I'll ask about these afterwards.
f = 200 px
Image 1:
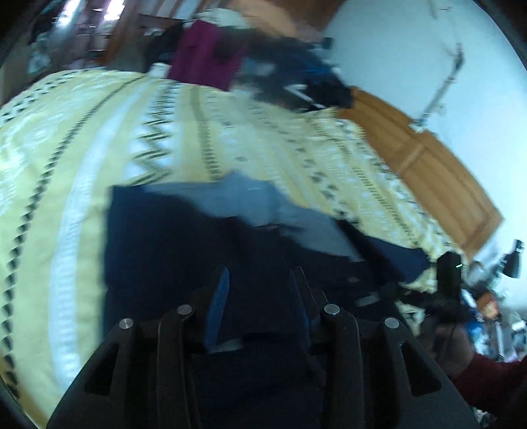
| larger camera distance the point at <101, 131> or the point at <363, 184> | point at <363, 184> |
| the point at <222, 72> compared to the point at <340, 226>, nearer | point at <340, 226> |
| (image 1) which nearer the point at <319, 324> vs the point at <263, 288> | point at <319, 324> |
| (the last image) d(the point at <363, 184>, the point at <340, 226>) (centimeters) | 43.2 |
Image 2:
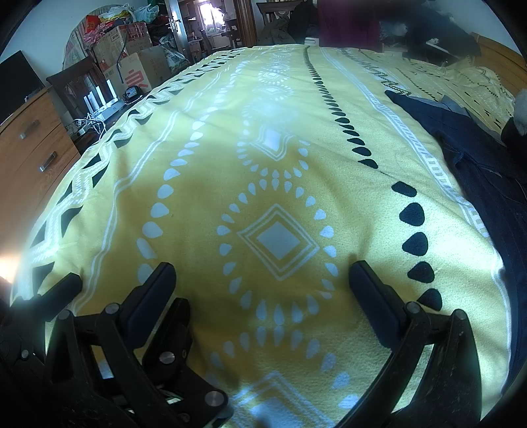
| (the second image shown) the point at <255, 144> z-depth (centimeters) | 19.7 |
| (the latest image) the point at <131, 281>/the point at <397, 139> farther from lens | point at <397, 139> |
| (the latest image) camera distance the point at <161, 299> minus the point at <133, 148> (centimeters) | -11.6 |
